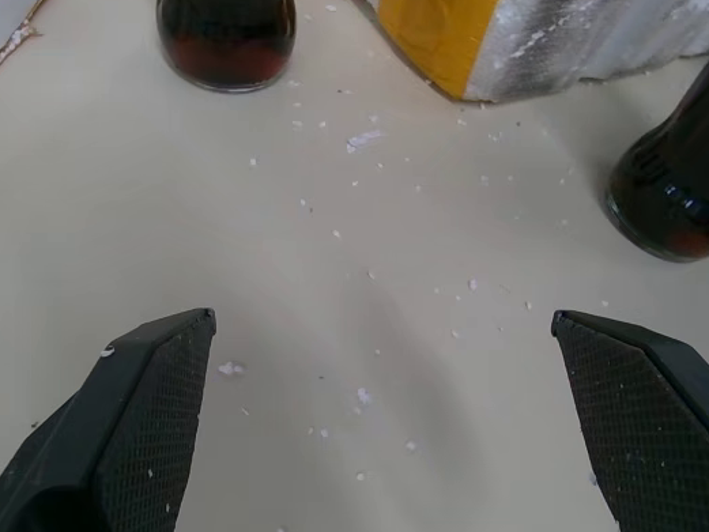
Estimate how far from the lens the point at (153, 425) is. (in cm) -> 7.1
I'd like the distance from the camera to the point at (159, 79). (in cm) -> 22.2
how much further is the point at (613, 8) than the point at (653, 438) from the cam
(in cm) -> 16.6
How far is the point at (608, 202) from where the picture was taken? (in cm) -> 23.3
